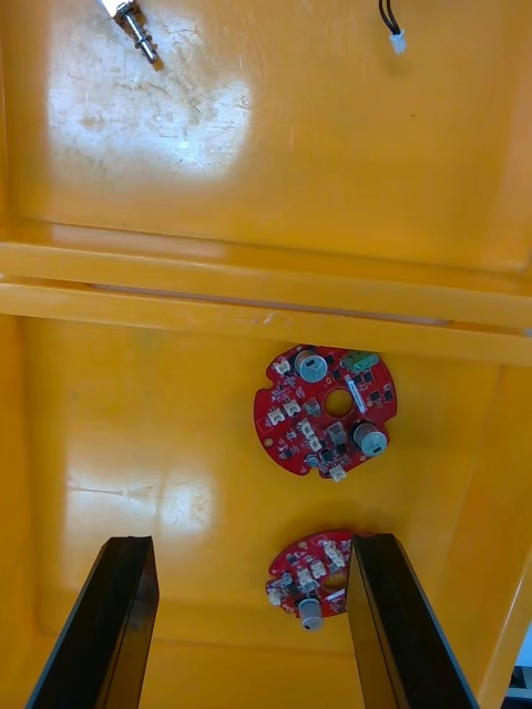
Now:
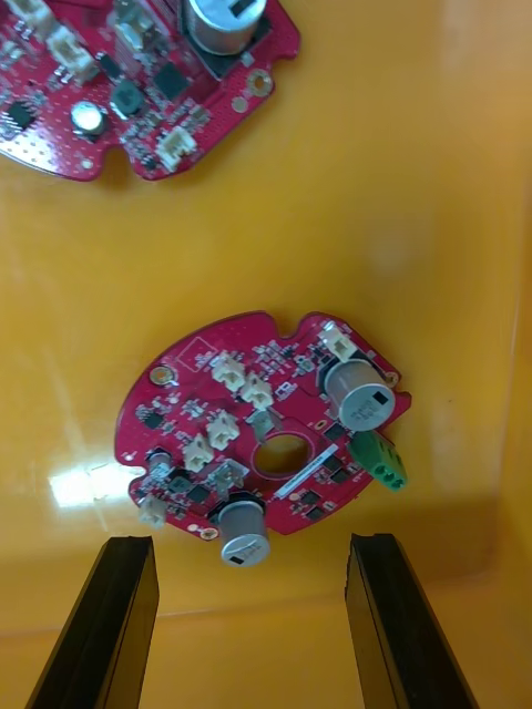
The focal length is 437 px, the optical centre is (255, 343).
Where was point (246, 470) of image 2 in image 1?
[318, 585]
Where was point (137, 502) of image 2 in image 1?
[267, 590]
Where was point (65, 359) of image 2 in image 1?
[255, 521]
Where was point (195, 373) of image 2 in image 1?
[315, 546]
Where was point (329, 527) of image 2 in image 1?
[344, 617]
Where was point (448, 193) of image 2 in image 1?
[431, 494]
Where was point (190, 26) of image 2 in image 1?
[355, 439]
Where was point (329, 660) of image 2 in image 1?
[330, 686]
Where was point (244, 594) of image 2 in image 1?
[291, 642]
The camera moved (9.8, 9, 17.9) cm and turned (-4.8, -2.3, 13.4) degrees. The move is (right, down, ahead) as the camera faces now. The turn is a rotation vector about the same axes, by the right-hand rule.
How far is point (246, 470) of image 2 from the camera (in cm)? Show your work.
Match in image 1: (318, 585)
Lens distortion: small
Corrected for the turn = (318, 585) rotated by (4.8, 2.3, -13.4) degrees = (382, 519)
Shift in x = 382 − 246 = 136 px
Pixels from centre = 382 − 255 = 127 px
Depth = (focal length × move right − pixels from centre × move ahead) ÷ shift = (437 × 9.8 − 127 × 17.9) ÷ 136 = (4282.6 − 2273.3) ÷ 136 = 2009.3 ÷ 136 = 14.8 cm
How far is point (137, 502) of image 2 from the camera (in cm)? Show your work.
Match in image 1: (267, 590)
Lens distortion: small
Corrected for the turn = (267, 590) rotated by (4.8, 2.3, -13.4) degrees = (334, 534)
Shift in x = 334 − 137 = 197 px
Pixels from centre = 334 − 255 = 79 px
Depth = (focal length × move right − pixels from centre × move ahead) ÷ shift = (437 × 9.8 − 79 × 17.9) ÷ 197 = (4282.6 − 1414.1) ÷ 197 = 2868.5 ÷ 197 = 14.6 cm
